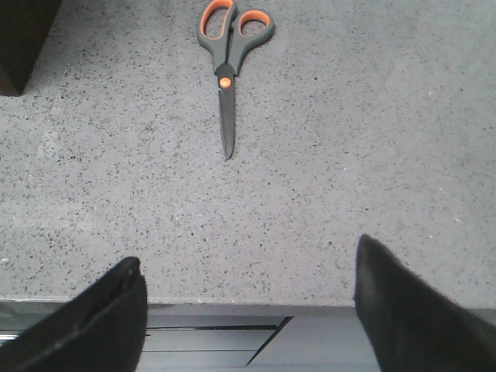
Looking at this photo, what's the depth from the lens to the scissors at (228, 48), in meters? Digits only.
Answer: 0.380
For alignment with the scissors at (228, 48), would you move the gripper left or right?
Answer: left
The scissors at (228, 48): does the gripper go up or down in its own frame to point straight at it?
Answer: up
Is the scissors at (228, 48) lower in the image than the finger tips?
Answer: no
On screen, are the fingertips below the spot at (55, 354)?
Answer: no
